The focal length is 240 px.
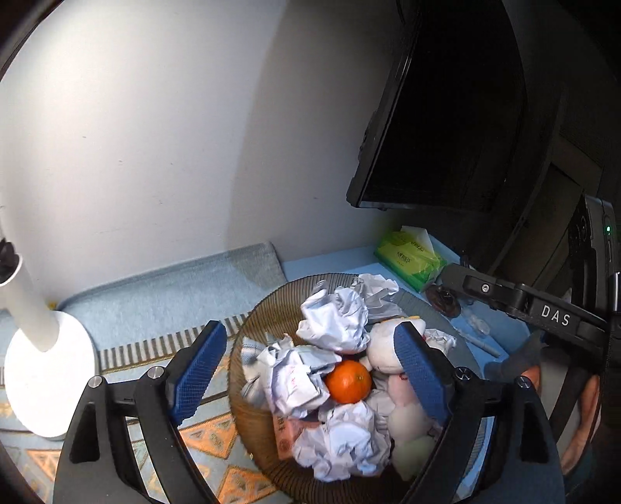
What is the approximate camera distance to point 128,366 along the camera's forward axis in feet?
0.581

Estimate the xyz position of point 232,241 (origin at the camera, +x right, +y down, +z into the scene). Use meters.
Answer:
(-0.102, -0.023, 0.310)

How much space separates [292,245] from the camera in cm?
38.8

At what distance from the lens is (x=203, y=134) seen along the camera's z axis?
0.661 ft

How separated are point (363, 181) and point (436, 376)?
0.658 ft

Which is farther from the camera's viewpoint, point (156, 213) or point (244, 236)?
point (244, 236)

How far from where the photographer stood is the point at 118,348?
0.186 m

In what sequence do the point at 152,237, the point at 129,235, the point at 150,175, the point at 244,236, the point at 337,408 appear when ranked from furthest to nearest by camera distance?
the point at 244,236, the point at 152,237, the point at 129,235, the point at 150,175, the point at 337,408

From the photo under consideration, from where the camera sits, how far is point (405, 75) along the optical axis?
0.161 meters

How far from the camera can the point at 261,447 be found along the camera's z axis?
12.8cm

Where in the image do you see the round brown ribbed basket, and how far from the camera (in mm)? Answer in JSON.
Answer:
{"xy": [272, 299], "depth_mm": 228}

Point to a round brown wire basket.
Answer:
(244,423)

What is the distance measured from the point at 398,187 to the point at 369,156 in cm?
6.6

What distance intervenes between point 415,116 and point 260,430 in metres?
0.321

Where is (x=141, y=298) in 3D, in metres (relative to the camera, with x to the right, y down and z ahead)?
(-0.209, 0.050, 0.245)

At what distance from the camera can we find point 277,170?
0.282m

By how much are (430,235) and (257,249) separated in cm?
39.2

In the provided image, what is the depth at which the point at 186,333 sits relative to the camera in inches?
9.33

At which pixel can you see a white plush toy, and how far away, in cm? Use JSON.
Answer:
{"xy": [384, 345], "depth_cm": 18.5}

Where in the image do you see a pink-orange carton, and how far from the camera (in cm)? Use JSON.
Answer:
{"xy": [287, 434], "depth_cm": 14.9}

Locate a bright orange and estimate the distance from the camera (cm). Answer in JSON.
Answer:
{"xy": [348, 381], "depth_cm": 16.8}

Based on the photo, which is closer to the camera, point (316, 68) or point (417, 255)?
point (316, 68)
